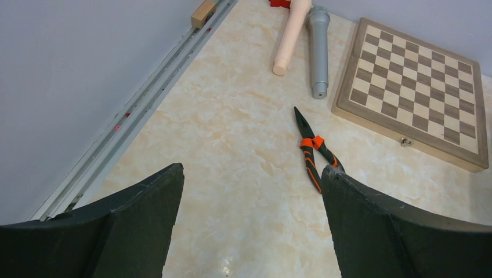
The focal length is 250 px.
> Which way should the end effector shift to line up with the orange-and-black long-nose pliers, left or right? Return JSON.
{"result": "right"}
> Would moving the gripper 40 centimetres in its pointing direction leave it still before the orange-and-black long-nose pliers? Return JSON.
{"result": false}
